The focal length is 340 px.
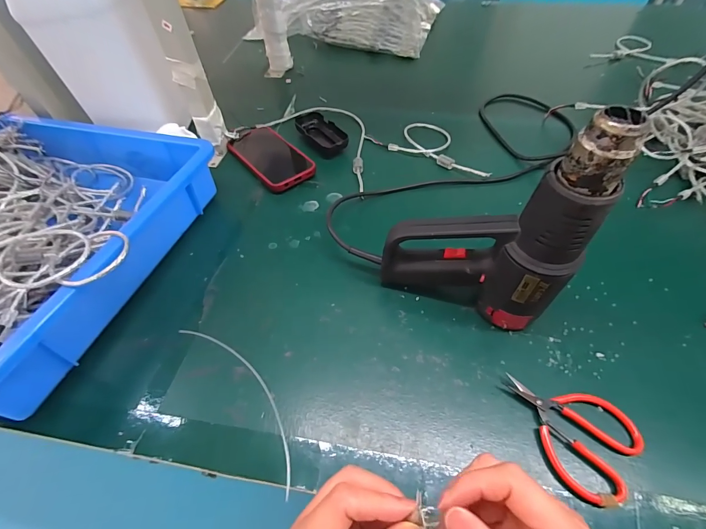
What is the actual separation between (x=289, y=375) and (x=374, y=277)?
0.507 ft

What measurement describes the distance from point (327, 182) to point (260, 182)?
104mm

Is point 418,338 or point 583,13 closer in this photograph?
point 418,338

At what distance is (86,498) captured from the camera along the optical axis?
1.415 m

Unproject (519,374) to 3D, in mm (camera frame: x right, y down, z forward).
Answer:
(168, 111, 345)

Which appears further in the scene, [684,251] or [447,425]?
[684,251]

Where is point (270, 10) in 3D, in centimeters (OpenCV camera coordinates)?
(-16.1, -49.8, 66.9)

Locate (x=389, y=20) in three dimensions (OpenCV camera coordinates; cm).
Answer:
(8.6, -57.1, 80.0)

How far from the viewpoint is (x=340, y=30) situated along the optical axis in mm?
794

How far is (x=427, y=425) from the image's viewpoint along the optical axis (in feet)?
1.050

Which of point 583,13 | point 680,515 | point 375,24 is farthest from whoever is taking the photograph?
point 583,13

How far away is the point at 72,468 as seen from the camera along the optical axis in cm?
139.2

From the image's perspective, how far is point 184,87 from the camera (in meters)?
0.491

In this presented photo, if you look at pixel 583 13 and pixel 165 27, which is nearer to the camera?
pixel 165 27

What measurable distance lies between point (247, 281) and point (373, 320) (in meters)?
0.161

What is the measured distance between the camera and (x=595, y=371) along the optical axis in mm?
346

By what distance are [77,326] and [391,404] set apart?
1.028 ft

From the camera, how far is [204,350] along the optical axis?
0.364 meters

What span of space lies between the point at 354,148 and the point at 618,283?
42.3cm

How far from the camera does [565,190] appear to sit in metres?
0.246

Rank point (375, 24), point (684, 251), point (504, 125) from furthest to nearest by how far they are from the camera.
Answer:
point (375, 24), point (504, 125), point (684, 251)

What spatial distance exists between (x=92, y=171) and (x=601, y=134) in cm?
64.8

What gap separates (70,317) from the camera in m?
0.317
